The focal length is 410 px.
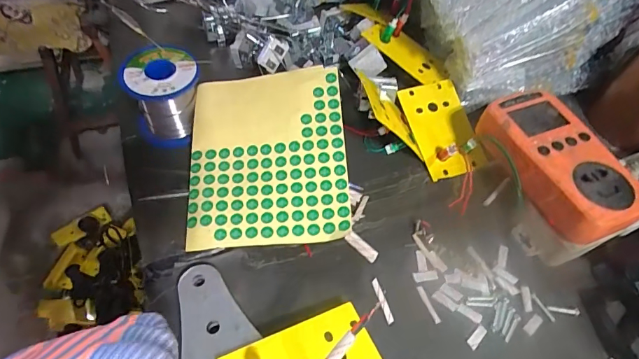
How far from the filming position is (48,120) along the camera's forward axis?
1.507 m

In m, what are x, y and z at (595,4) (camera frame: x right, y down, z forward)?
(0.244, -0.154, 0.363)

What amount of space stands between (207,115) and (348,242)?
16.8cm

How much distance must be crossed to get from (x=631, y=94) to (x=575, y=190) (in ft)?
0.586

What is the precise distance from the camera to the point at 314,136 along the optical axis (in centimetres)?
34.4

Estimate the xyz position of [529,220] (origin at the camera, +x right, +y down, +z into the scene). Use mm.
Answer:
(170, 33, 334)

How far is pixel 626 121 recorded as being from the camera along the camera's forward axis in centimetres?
40.8

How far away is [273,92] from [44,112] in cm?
151.4

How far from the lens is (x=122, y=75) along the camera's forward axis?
1.107ft

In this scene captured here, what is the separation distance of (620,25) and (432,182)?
23.6cm

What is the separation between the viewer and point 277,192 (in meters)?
0.330

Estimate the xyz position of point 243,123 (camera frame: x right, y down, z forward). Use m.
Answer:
(-0.067, -0.049, 0.357)

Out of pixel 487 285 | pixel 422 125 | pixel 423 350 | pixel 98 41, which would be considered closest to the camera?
pixel 423 350

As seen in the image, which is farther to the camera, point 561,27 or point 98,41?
point 98,41

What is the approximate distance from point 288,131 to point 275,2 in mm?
173

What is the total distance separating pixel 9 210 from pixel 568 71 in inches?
55.74

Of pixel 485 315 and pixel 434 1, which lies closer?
pixel 485 315

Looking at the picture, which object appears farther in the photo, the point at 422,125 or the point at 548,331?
the point at 422,125

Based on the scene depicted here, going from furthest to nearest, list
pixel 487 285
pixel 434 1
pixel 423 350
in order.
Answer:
pixel 434 1, pixel 487 285, pixel 423 350

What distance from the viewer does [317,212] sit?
0.320 meters

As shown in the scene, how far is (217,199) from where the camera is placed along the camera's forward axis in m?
0.329

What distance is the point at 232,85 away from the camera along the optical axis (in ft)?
1.227

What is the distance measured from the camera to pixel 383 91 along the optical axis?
0.394 m
